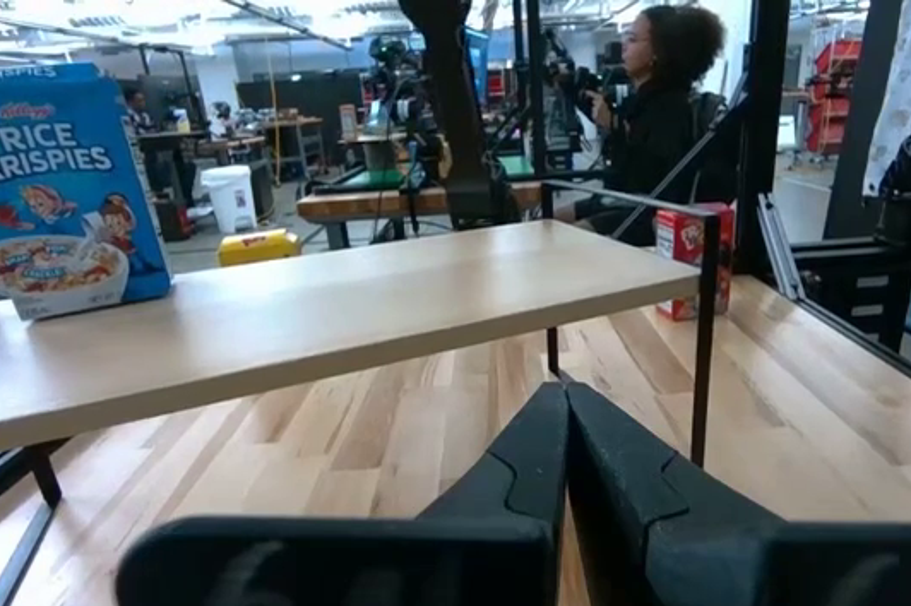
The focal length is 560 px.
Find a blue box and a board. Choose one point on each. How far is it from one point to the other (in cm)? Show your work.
Blue box: pixel (45, 189), depth ≈ 29.3 cm
Board: pixel (310, 317), depth ≈ 28.8 cm
Gap across the image ≈ 16.1 cm
Depth gap = 29.3 - 28.8 = 0.5 cm
Distance = √(gap across the image² + depth gap²) = √(16.1² + 0.5²) = 16.1 cm
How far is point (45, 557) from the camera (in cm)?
34.0
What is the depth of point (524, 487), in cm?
6.4
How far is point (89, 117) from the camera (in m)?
0.296
